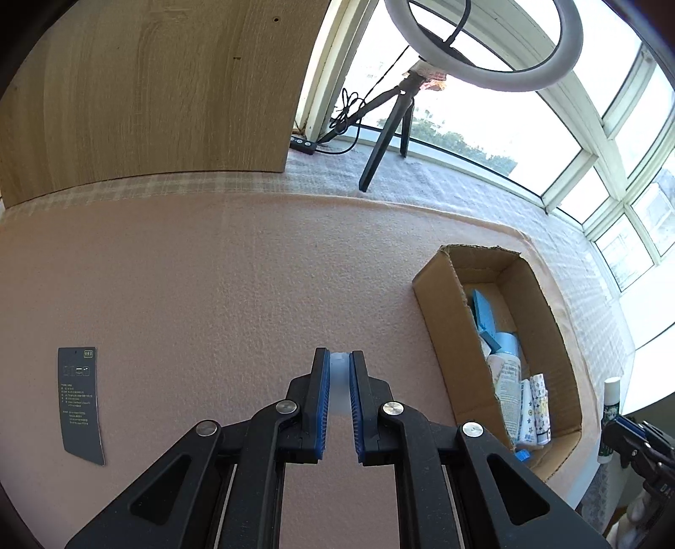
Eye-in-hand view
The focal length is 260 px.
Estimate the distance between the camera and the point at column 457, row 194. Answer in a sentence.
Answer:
The camera is 461 mm from the point at column 457, row 194.
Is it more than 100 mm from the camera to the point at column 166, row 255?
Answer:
yes
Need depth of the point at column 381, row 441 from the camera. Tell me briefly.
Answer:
Depth: 68 mm.
